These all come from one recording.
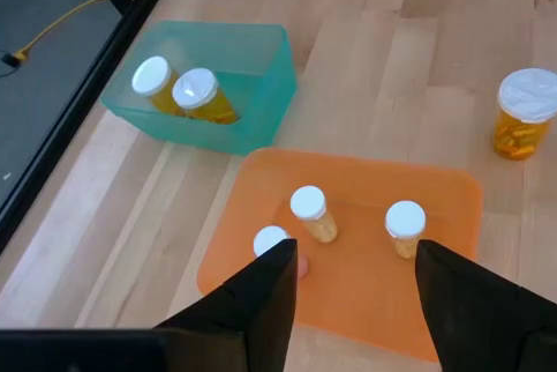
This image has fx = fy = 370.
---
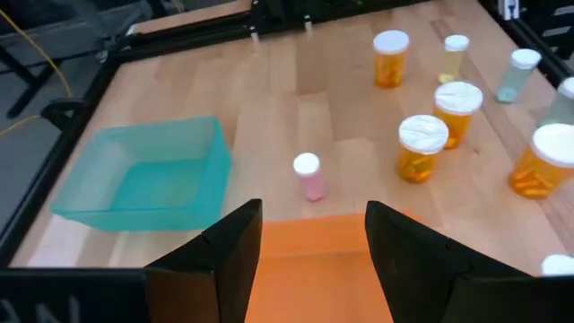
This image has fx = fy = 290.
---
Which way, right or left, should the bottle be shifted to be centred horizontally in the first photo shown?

left

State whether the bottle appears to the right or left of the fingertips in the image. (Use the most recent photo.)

right

